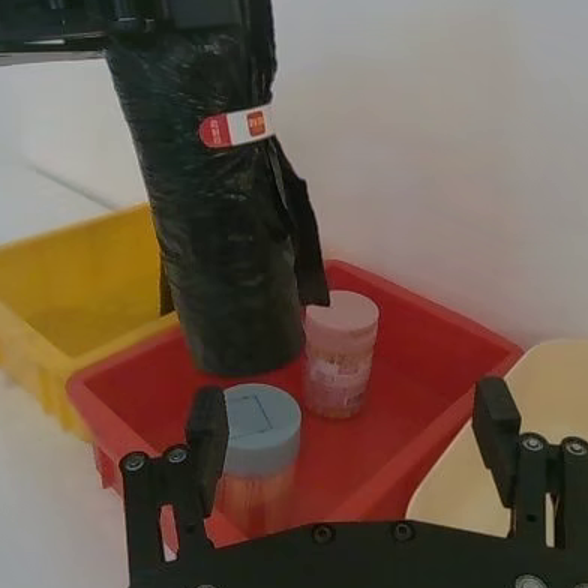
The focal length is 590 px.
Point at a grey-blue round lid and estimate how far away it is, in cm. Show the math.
Pixel: (261, 411)
Edge pixels: (263, 384), (263, 476)
Span in the image = 476 - 384 = 92 px
True span: about 4.9 cm
Distance from the camera = focal length * true span / span in the image = 590 * 4.9 / 92 = 31.4 cm
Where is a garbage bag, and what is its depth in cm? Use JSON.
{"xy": [236, 224], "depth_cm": 19.6}
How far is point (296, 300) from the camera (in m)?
0.22
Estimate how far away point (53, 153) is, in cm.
75.6
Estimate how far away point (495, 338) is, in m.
0.41
